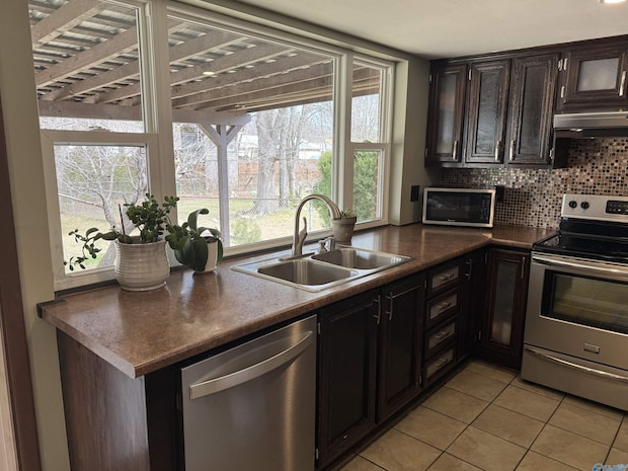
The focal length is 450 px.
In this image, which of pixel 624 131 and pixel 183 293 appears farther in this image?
pixel 624 131

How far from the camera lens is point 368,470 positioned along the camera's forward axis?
6.87 ft

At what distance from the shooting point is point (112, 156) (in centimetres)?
192

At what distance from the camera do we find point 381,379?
7.36 ft

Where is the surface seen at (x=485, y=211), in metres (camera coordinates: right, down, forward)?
(1.25, -0.18, 3.30)

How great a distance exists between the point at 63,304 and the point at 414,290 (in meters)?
1.64

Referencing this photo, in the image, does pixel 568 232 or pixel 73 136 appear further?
pixel 568 232

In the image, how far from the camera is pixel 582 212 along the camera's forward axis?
10.1 ft

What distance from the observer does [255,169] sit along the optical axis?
2.57 metres

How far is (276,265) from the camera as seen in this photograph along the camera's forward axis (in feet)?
7.63

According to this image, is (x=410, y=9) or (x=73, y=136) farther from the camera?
(x=410, y=9)

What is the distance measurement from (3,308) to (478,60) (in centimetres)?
323

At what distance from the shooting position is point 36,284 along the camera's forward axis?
5.31ft

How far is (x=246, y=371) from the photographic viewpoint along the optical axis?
4.93 feet

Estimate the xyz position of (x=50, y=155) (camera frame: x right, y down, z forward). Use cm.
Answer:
(-101, -31, 172)

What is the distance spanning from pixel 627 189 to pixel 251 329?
2.82 meters

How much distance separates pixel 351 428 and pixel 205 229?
45.7 inches

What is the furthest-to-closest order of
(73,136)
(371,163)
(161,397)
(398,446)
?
(371,163) → (398,446) → (73,136) → (161,397)

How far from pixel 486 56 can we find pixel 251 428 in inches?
116

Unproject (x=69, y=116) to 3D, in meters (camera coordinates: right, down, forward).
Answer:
(-0.97, -0.47, 1.77)

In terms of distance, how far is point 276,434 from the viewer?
1.69 metres

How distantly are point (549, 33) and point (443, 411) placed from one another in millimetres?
2318

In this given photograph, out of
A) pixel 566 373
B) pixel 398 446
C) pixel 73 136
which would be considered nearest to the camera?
pixel 73 136
